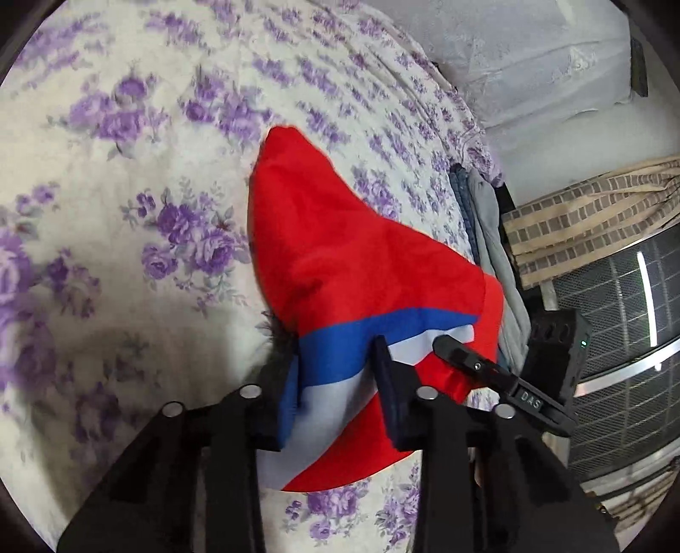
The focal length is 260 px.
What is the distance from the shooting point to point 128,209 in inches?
3.11

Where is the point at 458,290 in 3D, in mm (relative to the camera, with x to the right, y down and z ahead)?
(88, 8, 177)

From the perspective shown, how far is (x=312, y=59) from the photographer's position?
0.838 feet

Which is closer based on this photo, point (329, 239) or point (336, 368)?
point (336, 368)

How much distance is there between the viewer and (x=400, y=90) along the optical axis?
17.91 inches

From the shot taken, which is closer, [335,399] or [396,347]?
[335,399]

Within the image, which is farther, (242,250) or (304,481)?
(242,250)

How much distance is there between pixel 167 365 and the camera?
0.082 meters

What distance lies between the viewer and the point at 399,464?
165 mm

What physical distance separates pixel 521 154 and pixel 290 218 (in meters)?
1.157

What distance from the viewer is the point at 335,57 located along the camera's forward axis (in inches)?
12.81

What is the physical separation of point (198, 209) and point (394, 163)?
0.284 metres

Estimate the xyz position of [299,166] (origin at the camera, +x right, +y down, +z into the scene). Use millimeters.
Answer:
(-23, -68, 148)

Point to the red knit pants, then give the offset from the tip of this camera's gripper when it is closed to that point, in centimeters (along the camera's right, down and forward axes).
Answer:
(340, 255), offset (0.2, -4.6, -0.4)

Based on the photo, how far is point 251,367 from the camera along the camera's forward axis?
0.113 m

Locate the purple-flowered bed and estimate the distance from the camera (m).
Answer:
(128, 213), 0.078 m

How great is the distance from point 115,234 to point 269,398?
8.4 centimetres

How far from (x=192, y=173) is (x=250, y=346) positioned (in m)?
0.090

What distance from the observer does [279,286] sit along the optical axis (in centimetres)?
12.1
